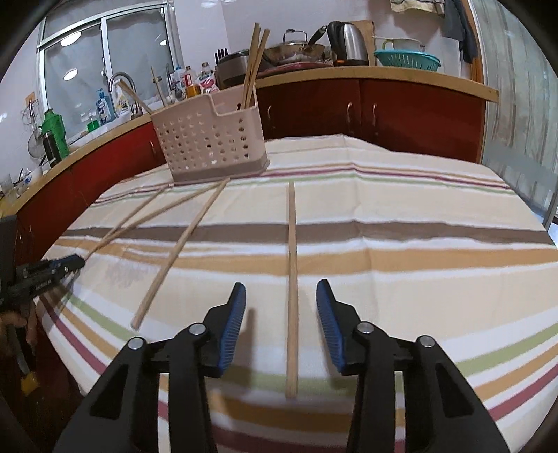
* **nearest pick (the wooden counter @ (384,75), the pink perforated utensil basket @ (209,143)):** the pink perforated utensil basket
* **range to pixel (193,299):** 155 mm
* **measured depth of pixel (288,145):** 463 mm
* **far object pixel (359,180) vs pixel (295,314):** pixel (359,180)
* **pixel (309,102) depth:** 627 mm
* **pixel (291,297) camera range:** 145 mm
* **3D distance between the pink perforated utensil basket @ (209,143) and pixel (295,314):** 278 mm
